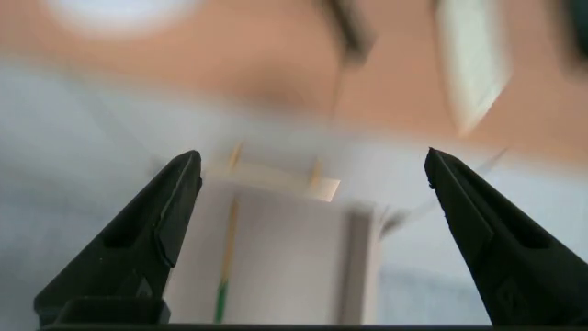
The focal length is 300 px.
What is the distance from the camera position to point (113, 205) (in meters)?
0.65

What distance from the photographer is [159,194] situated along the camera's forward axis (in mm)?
97

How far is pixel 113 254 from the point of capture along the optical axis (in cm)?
7.5
